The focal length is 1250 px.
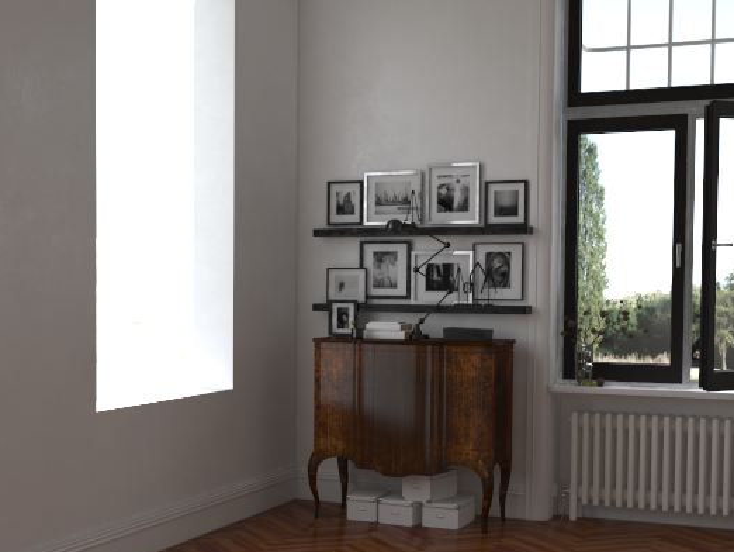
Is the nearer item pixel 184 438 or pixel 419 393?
pixel 184 438

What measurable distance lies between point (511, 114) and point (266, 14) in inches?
70.1

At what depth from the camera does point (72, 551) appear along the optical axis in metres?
6.29

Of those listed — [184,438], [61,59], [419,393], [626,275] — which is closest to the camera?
[61,59]

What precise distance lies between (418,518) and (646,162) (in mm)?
2777

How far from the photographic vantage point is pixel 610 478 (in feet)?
27.6

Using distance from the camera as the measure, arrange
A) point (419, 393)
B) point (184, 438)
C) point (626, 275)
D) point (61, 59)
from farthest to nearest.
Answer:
1. point (626, 275)
2. point (419, 393)
3. point (184, 438)
4. point (61, 59)

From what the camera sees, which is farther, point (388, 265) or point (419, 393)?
point (388, 265)

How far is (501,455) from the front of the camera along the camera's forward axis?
8.12 metres

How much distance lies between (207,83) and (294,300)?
174cm

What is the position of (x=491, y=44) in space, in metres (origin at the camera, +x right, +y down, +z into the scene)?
(0.82, -1.54, 8.55)

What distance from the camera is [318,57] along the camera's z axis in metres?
8.98

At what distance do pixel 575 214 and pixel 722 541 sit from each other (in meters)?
2.31

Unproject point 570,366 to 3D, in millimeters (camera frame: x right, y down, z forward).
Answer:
(1367, 619, 8597)

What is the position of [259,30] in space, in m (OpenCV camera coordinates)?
(-0.73, -1.65, 8.44)

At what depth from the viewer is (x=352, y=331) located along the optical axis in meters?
8.26

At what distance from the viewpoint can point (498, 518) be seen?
8416mm

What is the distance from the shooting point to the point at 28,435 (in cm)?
597

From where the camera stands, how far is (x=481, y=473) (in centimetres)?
787

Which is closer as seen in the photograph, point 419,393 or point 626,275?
point 419,393

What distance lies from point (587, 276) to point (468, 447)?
1518 mm

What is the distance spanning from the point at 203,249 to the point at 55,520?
248cm

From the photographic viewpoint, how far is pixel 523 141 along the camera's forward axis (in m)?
8.46
